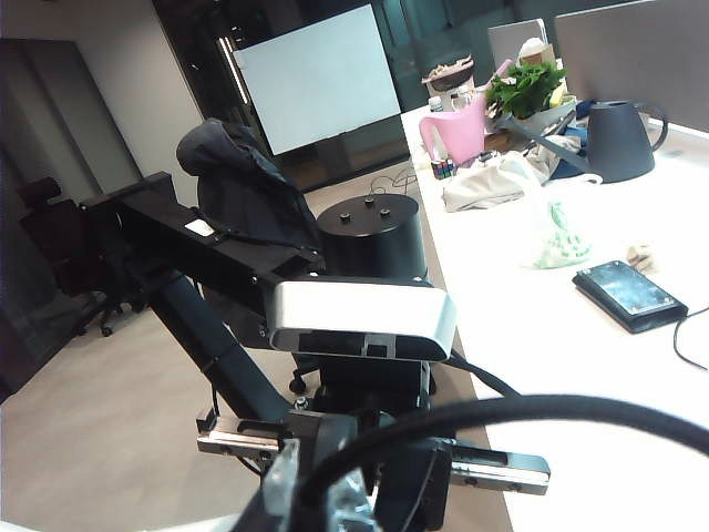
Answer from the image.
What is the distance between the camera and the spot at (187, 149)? About 5.0ft.
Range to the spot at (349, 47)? About 14.1ft.
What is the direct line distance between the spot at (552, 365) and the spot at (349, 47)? About 13.6ft.
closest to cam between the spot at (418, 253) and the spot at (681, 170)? The spot at (418, 253).
